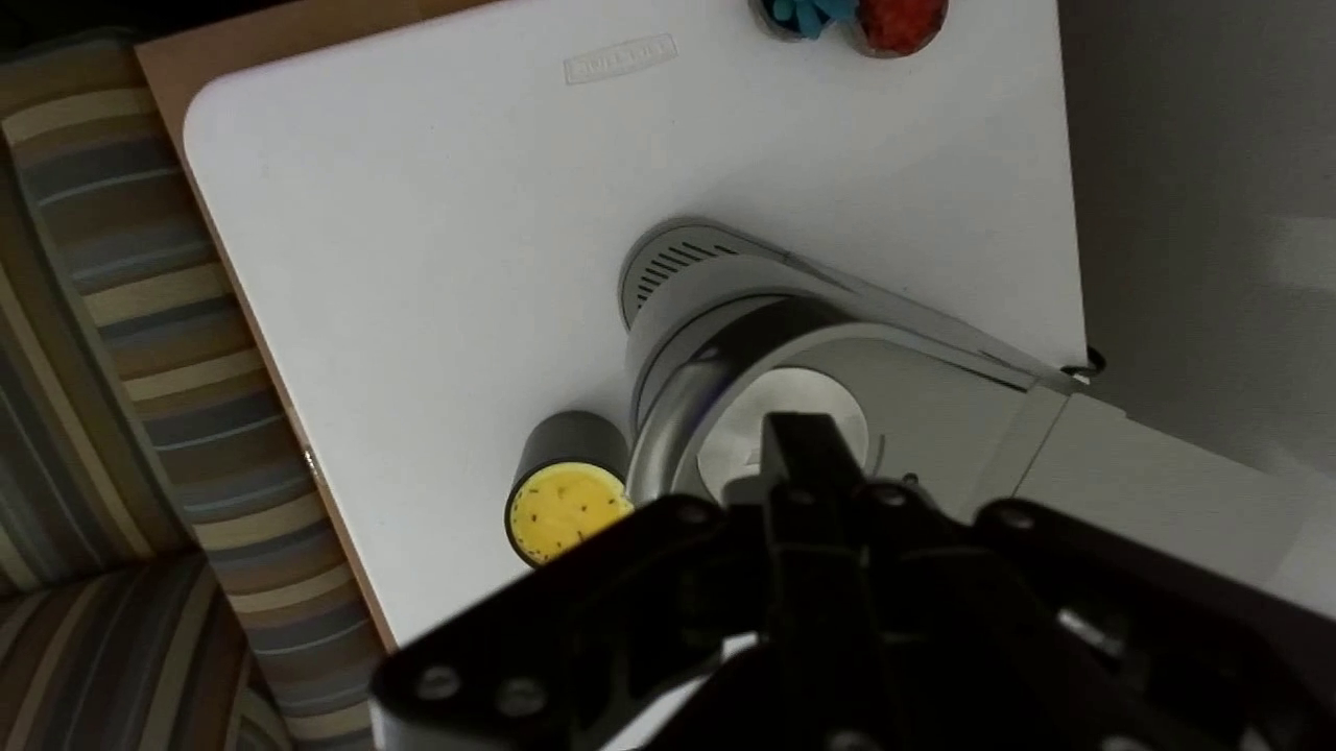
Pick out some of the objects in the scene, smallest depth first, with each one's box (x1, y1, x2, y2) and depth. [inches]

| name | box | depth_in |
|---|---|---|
| black cup with yellow top | [505, 411, 634, 567] | 20.1 |
| striped armchair | [0, 34, 384, 750] | 31.6 |

